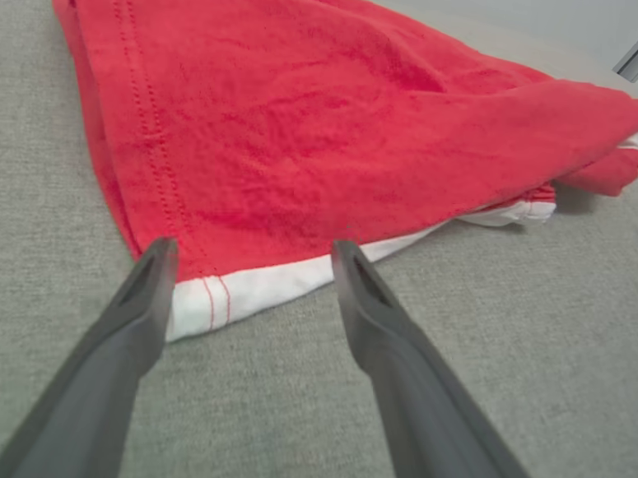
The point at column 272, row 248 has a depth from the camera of 138 mm.
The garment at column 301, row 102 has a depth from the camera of 151 mm.
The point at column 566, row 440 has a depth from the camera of 154 mm.
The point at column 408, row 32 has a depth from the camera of 212 mm.
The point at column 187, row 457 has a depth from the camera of 103 mm.
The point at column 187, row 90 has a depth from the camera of 133 mm.
